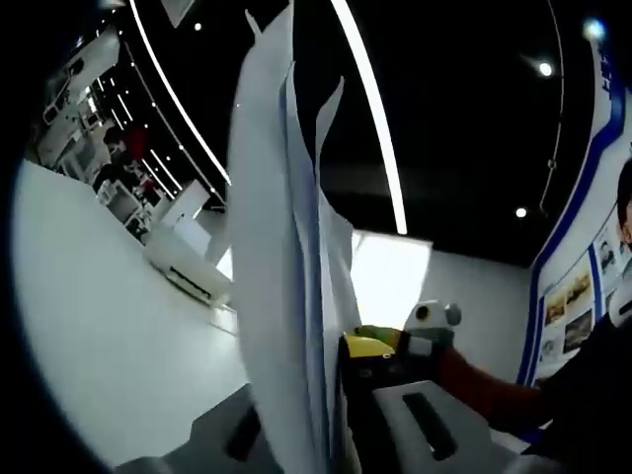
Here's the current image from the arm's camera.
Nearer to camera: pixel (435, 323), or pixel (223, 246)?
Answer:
pixel (435, 323)
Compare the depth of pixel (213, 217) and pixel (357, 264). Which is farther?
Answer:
pixel (213, 217)
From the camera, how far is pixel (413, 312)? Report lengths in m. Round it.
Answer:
0.3 metres
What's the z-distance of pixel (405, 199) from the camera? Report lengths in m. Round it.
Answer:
2.7 metres
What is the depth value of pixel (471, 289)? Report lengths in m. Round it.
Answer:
2.1 metres
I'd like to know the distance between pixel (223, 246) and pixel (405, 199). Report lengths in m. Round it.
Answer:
4.1 metres
